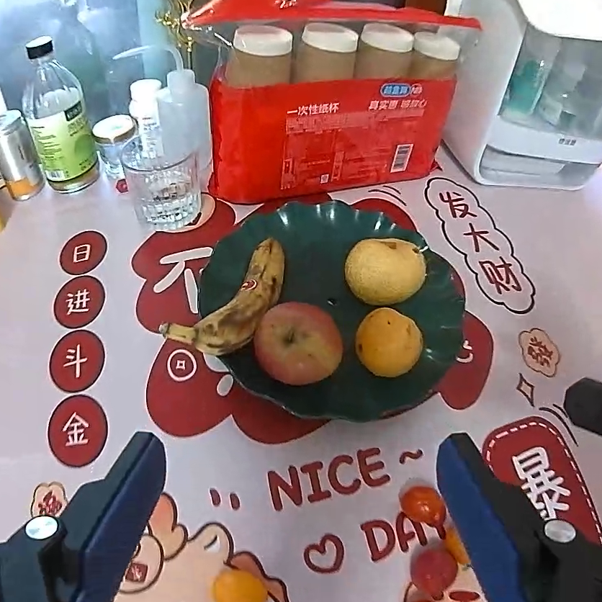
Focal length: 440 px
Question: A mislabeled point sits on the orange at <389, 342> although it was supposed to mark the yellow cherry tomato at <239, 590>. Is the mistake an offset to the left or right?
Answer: right

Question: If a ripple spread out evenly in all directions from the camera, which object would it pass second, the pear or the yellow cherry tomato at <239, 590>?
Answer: the pear

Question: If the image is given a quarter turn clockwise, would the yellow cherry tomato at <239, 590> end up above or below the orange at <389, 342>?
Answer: above

